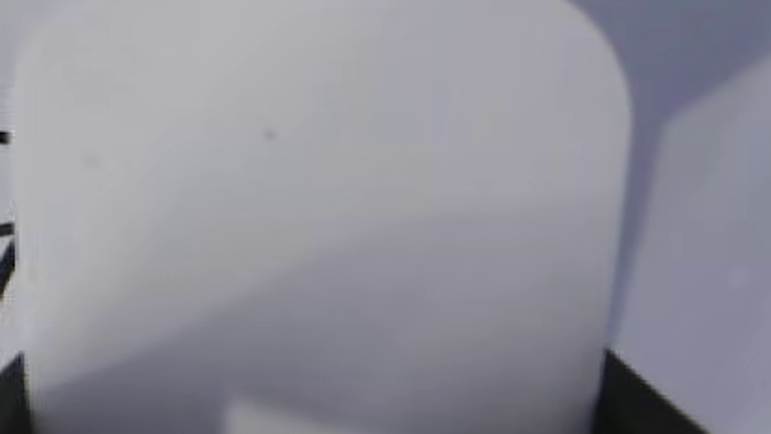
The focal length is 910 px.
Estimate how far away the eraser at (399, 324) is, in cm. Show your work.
Real size: about 6.3 cm
Opposite edges: (15, 324), (608, 324)
Size in the image = 608 - 15 = 593 px
Depth = focal length * real size / size in the image = 910 * 6.3 / 593 = 9.7 cm
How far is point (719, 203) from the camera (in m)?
0.17
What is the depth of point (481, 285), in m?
0.10
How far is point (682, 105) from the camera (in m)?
0.16
